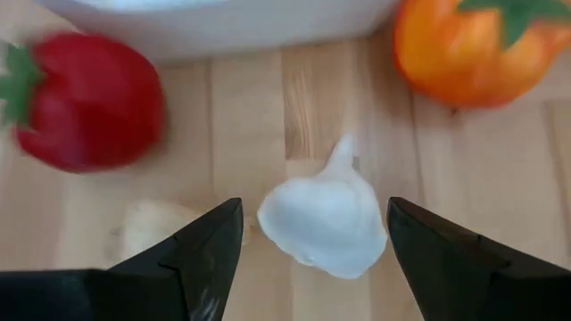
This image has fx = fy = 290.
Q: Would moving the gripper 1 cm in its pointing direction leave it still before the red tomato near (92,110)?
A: Yes
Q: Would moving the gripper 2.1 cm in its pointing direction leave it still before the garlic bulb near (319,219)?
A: No
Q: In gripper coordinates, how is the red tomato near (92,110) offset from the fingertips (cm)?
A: You'd move 9.2 cm left, 3.4 cm up and 2.2 cm forward.
